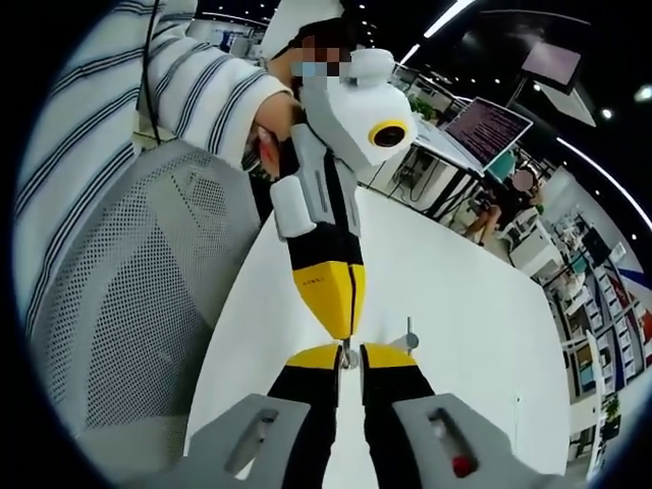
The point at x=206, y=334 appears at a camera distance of 22.3 cm.
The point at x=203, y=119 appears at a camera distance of 12.5 cm.
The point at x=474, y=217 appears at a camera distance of 213.2 cm.
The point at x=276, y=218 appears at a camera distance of 11.3 cm.
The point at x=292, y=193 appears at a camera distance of 10.8 cm.
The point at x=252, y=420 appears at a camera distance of 4.8 cm.
